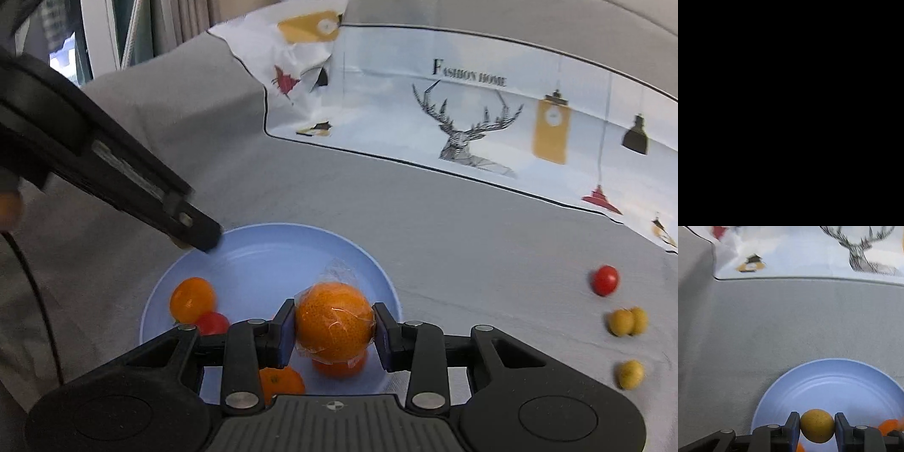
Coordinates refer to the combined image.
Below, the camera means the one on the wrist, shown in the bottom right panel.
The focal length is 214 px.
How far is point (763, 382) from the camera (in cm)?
26.1
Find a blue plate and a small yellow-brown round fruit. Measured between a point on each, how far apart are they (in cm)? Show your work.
Blue plate: pixel (833, 380), depth: about 26.1 cm
Small yellow-brown round fruit: pixel (817, 425), depth: about 12.9 cm
Offset across the image: about 2.6 cm
Depth offset = 26.1 - 12.9 = 13.2 cm
Straight-line distance = sqrt(offset across the image^2 + depth offset^2) = sqrt(2.6^2 + 13.2^2) = 13.5 cm
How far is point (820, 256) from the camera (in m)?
0.419
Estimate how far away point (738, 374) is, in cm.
26.3
